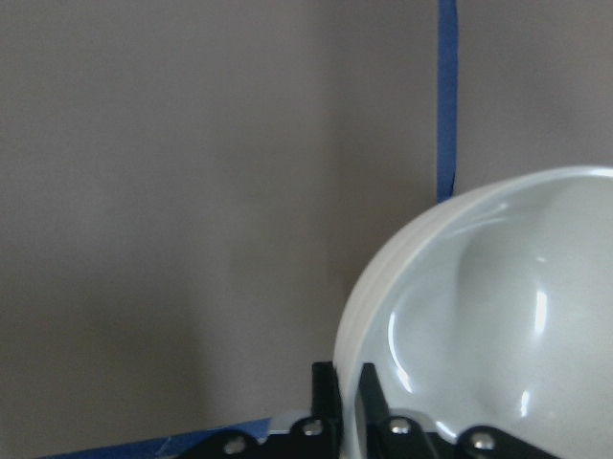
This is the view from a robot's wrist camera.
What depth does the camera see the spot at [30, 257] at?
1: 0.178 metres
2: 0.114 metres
1
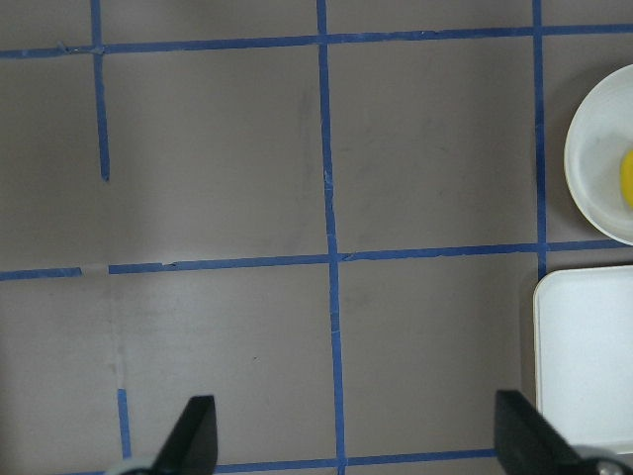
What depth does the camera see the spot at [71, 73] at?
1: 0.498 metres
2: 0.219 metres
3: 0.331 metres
1
